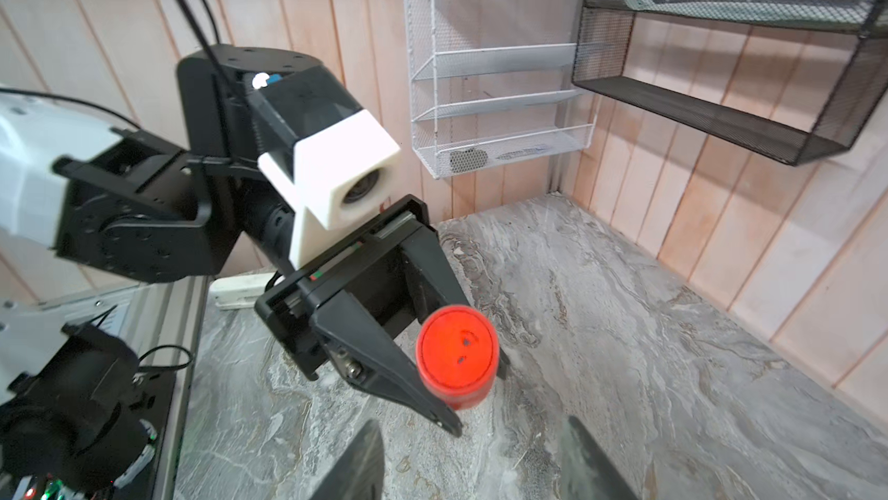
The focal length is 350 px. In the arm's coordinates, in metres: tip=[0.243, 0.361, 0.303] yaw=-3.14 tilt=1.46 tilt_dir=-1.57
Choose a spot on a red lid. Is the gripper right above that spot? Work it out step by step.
Red lid: pixel (458, 339)
Spot straight below the gripper: below the picture
Gap right in the picture ≈ -0.008 m
Gap up in the picture ≈ 0.044 m
Picture right, in the arm's axes = (cos(yaw), sin(yaw)) = (cos(-3.14), sin(-3.14)) = (-1.000, -0.002)
Picture up, in the arm's axes = (-sin(yaw), cos(yaw)) = (0.002, -1.000)
Move = gap right · picture right + gap up · picture up = -0.008 · (-1.000, -0.002) + 0.044 · (0.002, -1.000) = (0.008, -0.044) m
Goal = tip + move = (0.243, 0.361) + (0.008, -0.044) = (0.251, 0.317) m
Distance to move = √(0.008² + (-0.044)²) = 0.045 m
Lined up (within 0.02 m)? 0.045 ≥ 0.02, so no
